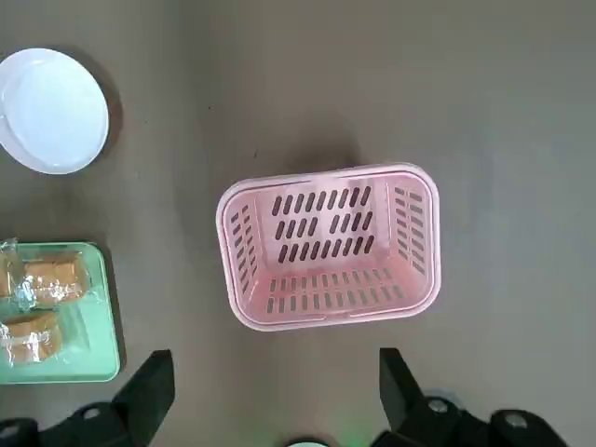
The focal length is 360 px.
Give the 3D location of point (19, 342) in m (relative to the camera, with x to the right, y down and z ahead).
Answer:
(-0.472, 0.197, 0.603)

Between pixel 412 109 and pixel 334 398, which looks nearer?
pixel 412 109

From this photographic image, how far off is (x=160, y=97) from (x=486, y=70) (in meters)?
0.503

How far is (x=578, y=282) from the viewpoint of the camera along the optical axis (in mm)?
618

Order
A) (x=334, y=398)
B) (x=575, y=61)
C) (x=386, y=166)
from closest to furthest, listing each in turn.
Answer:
(x=386, y=166) → (x=575, y=61) → (x=334, y=398)

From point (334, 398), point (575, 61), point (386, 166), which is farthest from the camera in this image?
point (334, 398)

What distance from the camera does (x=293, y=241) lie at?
0.611 meters

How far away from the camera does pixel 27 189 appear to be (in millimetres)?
595

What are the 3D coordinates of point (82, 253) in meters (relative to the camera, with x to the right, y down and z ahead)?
(-0.373, 0.049, 0.616)

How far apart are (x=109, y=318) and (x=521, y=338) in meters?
0.741

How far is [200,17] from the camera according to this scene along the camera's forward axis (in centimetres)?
53.3

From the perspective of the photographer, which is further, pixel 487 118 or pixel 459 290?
pixel 459 290

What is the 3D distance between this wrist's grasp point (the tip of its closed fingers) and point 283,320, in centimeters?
33.0

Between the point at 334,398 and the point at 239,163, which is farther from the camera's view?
the point at 334,398

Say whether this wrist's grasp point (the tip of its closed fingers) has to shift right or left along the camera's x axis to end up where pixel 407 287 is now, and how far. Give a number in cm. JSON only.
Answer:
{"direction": "right", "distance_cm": 16.3}

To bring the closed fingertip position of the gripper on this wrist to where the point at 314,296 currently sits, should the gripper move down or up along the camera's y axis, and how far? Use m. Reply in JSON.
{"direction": "down", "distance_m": 0.051}

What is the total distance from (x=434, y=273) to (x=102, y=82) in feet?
1.854

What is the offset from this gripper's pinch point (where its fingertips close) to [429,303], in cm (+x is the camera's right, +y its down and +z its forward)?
(18.0, 4.8, 31.6)

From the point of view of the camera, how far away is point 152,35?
54.0 centimetres

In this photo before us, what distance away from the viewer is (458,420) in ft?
0.298

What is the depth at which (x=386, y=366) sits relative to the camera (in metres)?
0.122

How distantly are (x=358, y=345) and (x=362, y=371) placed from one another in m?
0.052

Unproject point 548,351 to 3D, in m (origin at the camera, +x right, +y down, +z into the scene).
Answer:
(0.451, 0.229, 0.648)

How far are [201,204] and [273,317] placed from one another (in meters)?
0.230

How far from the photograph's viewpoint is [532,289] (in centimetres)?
62.2

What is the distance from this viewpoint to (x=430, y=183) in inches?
17.34

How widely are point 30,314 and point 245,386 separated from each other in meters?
0.401
